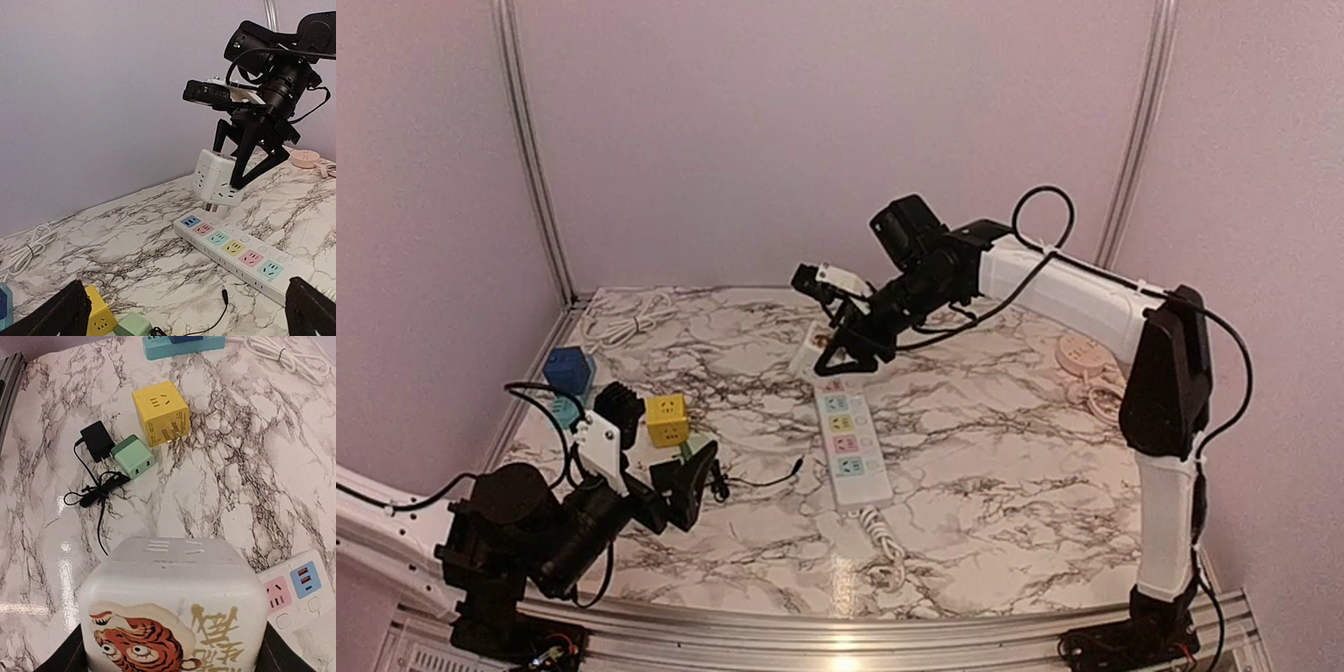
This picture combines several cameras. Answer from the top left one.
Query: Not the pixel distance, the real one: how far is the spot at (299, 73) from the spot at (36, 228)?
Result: Around 29.2 inches
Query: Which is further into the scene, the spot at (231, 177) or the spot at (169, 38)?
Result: The spot at (169, 38)
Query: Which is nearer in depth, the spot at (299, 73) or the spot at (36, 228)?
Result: The spot at (299, 73)
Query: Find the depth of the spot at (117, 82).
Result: Around 25.0 inches
